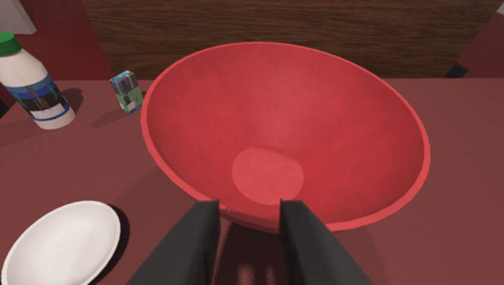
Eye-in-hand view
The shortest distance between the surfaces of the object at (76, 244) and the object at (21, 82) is 149 millimetres.
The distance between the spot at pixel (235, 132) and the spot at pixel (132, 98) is 168 millimetres.
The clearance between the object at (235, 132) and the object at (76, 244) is 81 millimetres.
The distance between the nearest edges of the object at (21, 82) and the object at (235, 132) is 175 millimetres.
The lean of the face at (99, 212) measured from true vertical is 40 deg.
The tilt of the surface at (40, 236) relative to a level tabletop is 47 deg.
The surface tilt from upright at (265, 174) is 90 deg.
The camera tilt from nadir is 43 deg.
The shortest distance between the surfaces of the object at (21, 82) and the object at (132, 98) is 65 millimetres.
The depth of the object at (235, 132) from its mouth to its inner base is 113 millimetres.
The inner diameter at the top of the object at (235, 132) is 229 millimetres.
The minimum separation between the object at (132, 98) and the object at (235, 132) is 121 millimetres.
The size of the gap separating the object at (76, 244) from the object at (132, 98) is 154 millimetres.
